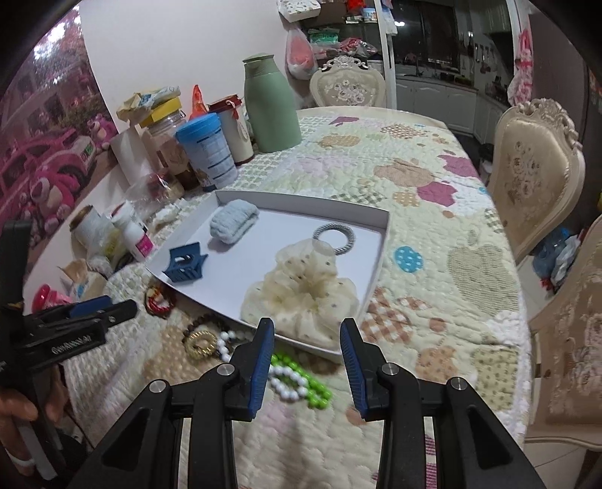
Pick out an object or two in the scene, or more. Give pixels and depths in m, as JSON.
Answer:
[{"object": "beads", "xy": [297, 380], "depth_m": 0.204}]

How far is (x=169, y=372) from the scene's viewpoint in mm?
241

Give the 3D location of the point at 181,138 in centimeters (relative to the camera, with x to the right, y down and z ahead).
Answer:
(-26.0, -27.8, 39.4)

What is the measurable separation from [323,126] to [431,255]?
0.602m

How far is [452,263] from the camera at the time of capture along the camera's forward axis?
0.268m

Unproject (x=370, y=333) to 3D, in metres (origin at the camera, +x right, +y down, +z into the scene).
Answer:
(0.072, 0.072, 0.236)

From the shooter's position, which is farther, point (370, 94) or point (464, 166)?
point (370, 94)

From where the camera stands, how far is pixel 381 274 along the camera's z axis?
0.914 ft

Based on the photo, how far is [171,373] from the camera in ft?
0.787

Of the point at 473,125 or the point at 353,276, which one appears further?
the point at 473,125

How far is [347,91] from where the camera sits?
117.3cm

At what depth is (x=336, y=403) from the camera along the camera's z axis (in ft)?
0.645

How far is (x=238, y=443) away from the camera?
181 mm

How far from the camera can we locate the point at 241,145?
521 millimetres

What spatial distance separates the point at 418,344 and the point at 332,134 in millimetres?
611

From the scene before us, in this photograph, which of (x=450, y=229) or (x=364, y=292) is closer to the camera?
(x=364, y=292)

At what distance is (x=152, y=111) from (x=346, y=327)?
594 mm

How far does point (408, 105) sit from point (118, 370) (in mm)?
3617
